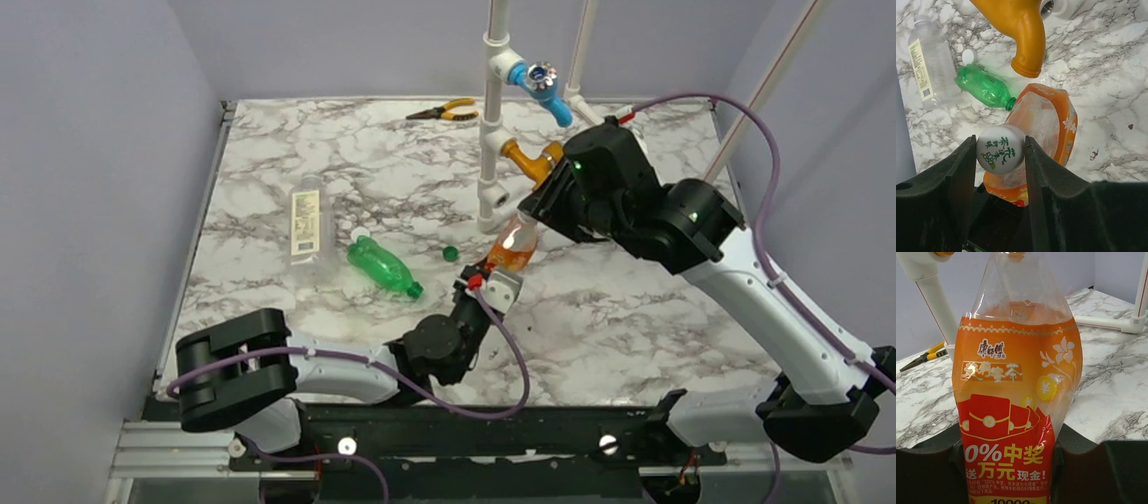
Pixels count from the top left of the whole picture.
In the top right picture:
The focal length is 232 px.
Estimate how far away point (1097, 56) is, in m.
0.396
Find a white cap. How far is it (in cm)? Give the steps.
Pixel: (1001, 147)
Endpoints: (1001, 125), (1001, 175)
Apparent size = 175 − 125 = 50 px
Actual size ≈ 3.0 cm
Distance = focal length × actual size / apparent size = 232 × 3.0 / 50 = 13.9 cm
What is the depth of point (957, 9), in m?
0.558
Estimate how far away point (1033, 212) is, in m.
0.089
